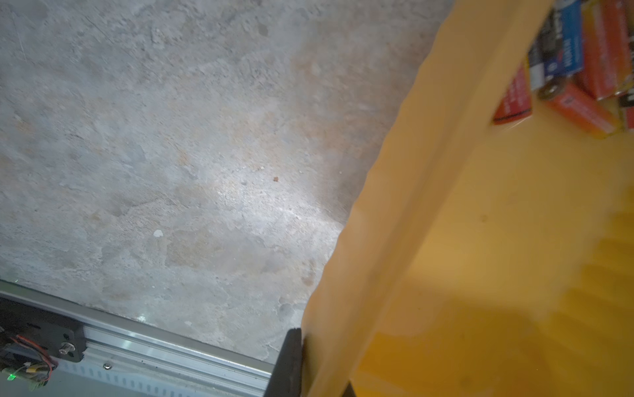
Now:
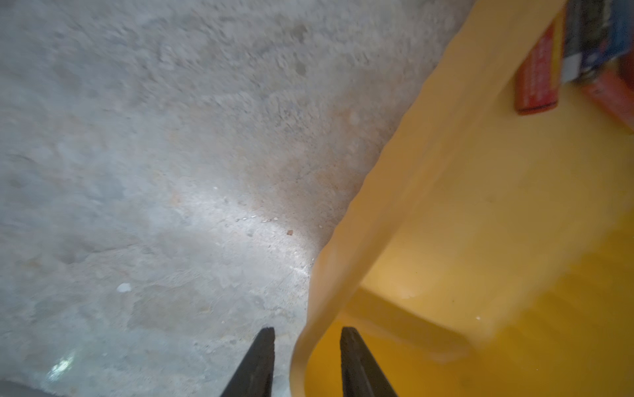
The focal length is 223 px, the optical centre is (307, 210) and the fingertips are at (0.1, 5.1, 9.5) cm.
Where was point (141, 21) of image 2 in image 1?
[134, 10]
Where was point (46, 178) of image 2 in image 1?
[92, 150]
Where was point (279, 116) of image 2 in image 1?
[251, 76]
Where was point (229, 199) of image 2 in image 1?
[223, 154]
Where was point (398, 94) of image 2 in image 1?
[352, 40]
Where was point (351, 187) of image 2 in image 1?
[322, 133]
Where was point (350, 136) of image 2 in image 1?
[314, 86]
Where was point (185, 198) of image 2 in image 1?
[189, 156]
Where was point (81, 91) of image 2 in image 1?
[102, 77]
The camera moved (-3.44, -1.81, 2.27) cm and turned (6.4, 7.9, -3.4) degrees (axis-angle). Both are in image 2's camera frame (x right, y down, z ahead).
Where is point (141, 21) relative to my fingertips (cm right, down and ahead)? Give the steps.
In image 1: (134, 10)
Lens distortion: small, but non-square pixels can throw off triangulation
Depth by eye: about 10.2 cm
Right of the camera: about -7.6 cm
Down from the camera: about -8.1 cm
From the fingertips = (right, down, depth) - fingertips = (-7.6, -8.1, 10.2) - (0.1, 5.1, 9.5) = (-7.7, -13.2, 0.7) cm
Between the fingers? no
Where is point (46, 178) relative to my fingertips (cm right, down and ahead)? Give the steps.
In image 1: (92, 150)
Lens distortion: small, but non-square pixels can throw off triangulation
Depth by eye: about 12.6 cm
Right of the camera = (x - centre x) * depth / focal length = (46 - 307) * 12.6 / 223 = -14.7 cm
Down from the camera = (y - centre y) * depth / focal length = (178 - 210) * 12.6 / 223 = -1.8 cm
From the fingertips = (right, down, depth) - fingertips = (-14.7, -1.8, 12.6) - (0.1, 5.1, 9.5) = (-14.8, -6.9, 3.1) cm
Between the fingers? no
